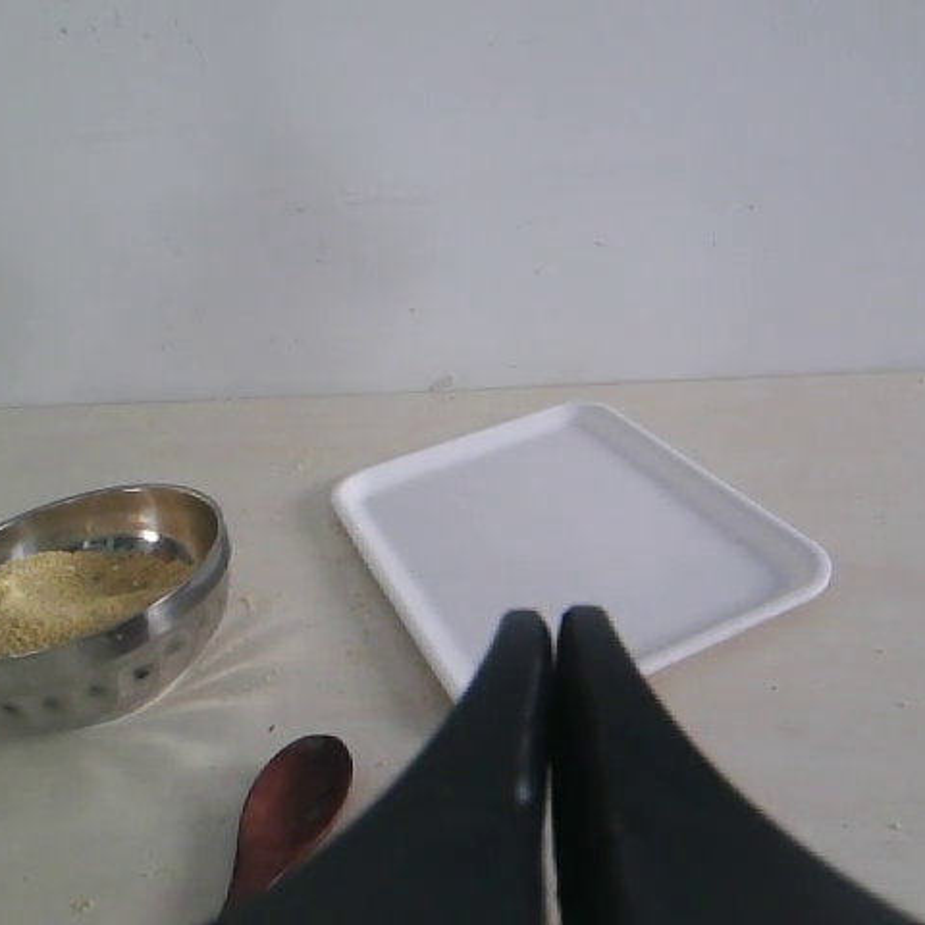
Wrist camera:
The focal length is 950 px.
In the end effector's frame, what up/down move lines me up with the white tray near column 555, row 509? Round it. Move 0.17 metres down.
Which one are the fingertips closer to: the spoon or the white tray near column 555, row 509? Should be the spoon.
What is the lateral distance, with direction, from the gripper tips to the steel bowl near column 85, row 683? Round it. 0.19 metres to the left or so.
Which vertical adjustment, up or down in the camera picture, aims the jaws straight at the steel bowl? That's a move down.
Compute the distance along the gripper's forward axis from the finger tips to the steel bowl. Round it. It's 0.24 metres.
